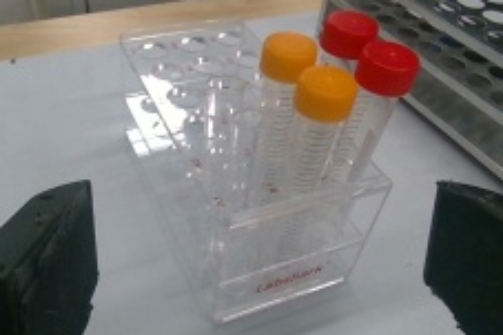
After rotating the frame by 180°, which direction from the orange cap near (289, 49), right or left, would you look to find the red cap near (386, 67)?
Left.
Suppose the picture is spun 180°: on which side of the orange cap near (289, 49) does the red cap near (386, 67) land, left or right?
Left.
